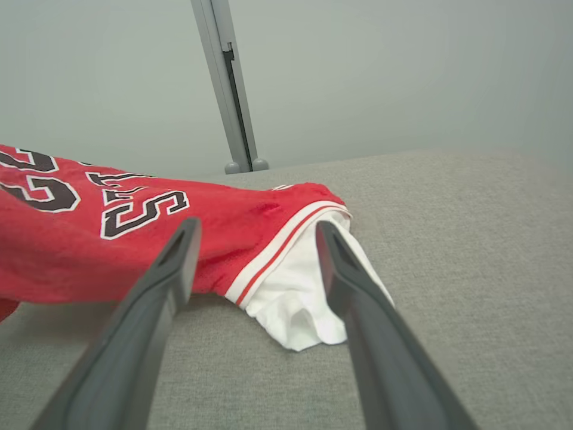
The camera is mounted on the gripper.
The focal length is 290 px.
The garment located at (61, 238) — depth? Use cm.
16.3cm.
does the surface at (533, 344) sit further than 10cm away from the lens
Yes.
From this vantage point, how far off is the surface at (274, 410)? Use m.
0.174m or so.
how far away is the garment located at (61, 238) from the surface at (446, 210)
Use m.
Looks like 0.326m.
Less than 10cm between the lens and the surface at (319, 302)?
No.
